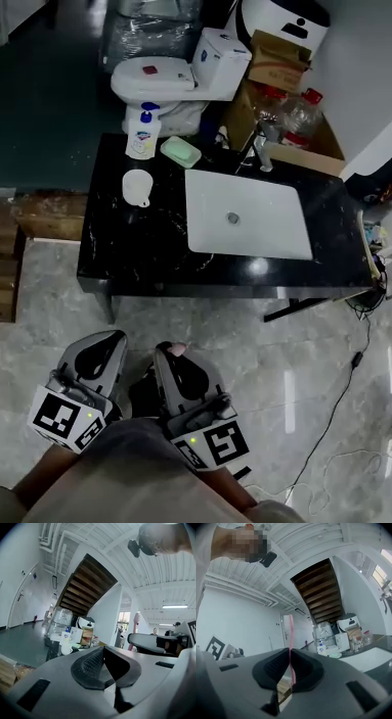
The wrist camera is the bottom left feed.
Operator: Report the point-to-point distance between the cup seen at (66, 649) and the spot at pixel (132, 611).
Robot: 2.27 meters
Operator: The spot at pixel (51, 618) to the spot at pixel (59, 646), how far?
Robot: 1.22 meters
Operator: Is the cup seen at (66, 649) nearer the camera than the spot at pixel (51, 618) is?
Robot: Yes
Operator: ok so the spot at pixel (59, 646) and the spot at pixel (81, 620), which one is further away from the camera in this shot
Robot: The spot at pixel (81, 620)
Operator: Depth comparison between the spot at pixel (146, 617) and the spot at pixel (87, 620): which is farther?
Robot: The spot at pixel (146, 617)
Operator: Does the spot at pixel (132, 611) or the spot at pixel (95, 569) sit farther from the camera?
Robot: The spot at pixel (132, 611)
